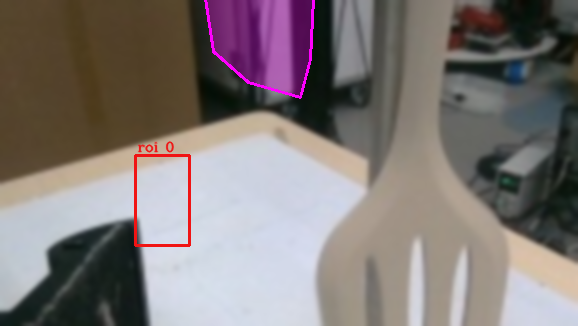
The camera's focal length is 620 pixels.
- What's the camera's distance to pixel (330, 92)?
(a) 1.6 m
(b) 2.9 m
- (a)
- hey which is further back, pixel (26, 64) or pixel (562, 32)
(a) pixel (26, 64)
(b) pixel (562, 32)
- (b)
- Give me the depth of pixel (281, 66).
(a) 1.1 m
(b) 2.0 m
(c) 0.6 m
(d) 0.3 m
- (b)
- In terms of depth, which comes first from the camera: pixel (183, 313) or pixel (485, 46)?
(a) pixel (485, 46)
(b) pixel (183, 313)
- (b)
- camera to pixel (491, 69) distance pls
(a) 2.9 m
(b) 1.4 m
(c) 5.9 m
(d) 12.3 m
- (a)
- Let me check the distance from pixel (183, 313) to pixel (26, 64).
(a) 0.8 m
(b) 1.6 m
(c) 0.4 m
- (b)
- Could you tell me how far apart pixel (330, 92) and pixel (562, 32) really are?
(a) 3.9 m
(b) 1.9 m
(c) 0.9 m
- (b)
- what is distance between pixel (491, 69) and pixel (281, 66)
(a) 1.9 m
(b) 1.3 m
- (b)
